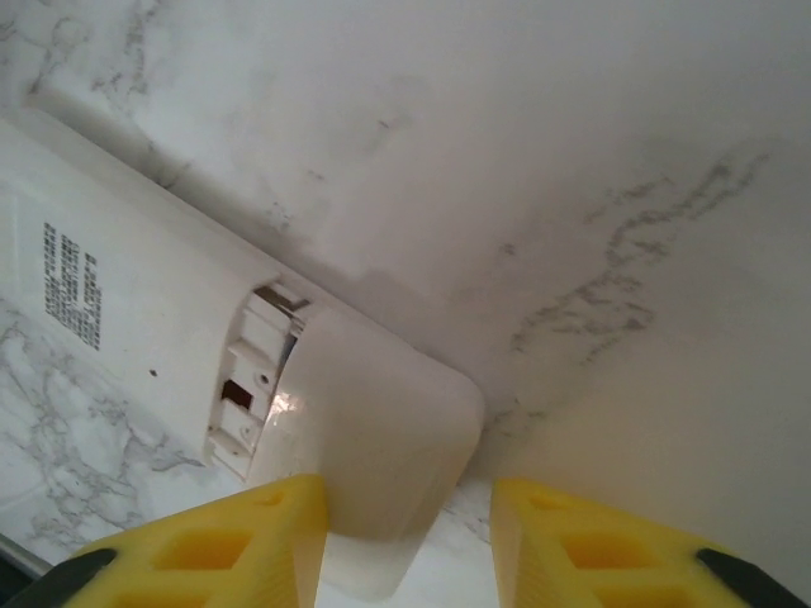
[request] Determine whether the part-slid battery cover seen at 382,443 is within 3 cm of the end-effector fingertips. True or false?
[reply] True.
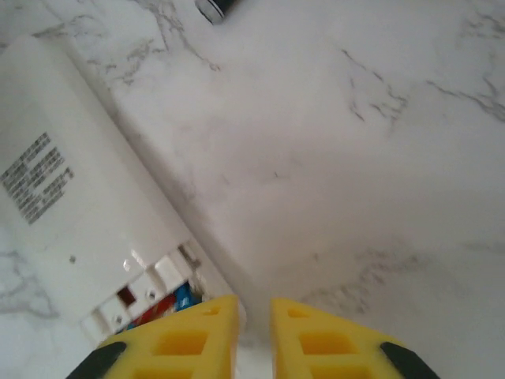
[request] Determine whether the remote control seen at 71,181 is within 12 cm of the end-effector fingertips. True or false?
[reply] True.
